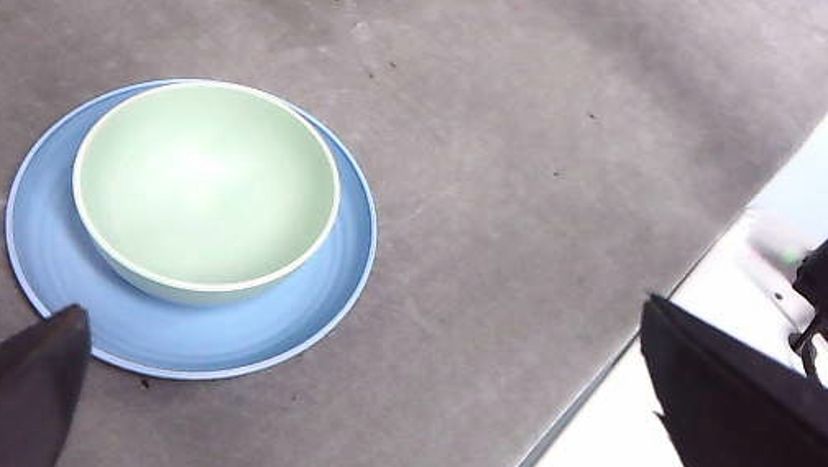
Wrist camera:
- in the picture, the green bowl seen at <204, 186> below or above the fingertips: above
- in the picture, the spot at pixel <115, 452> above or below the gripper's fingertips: below
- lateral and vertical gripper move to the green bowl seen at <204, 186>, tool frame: left by 3.9 inches, then down by 4.4 inches
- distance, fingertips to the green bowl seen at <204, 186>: 13.4 inches
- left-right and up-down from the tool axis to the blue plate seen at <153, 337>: left by 4.4 inches, then down by 6.2 inches
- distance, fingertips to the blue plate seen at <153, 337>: 11.5 inches
